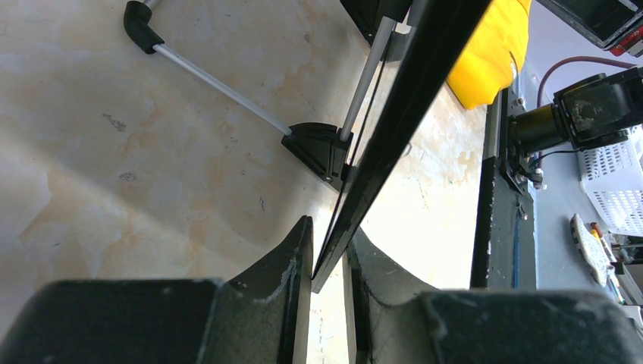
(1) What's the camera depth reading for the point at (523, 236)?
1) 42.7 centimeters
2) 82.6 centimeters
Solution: 1
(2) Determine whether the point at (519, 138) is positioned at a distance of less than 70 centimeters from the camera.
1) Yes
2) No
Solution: 1
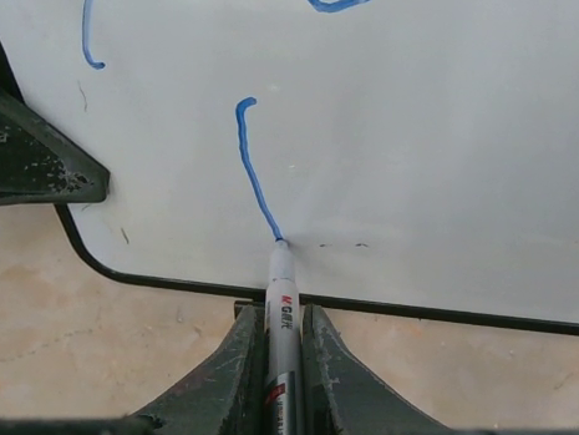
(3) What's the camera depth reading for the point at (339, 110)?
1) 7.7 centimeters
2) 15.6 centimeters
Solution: 2
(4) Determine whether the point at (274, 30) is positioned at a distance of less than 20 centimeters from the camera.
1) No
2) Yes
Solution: 2
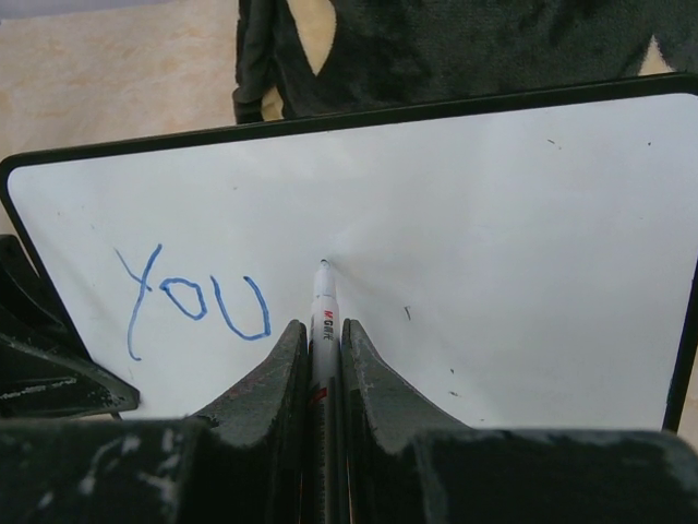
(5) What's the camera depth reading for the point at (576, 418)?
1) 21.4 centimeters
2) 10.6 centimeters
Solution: 1
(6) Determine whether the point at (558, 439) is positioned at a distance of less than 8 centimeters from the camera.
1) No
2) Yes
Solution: 2
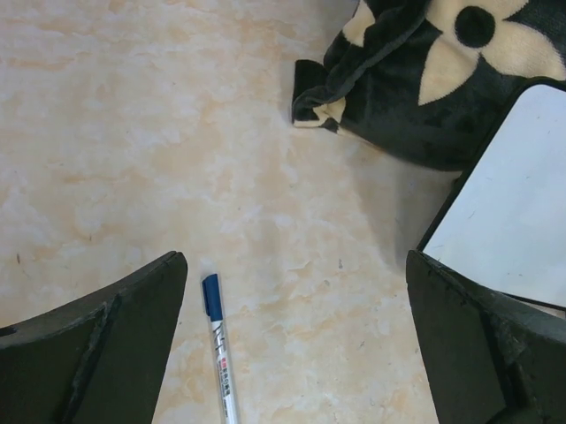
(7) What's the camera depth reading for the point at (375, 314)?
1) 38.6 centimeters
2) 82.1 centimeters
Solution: 1
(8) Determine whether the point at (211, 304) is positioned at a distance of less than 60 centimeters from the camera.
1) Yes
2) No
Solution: 1
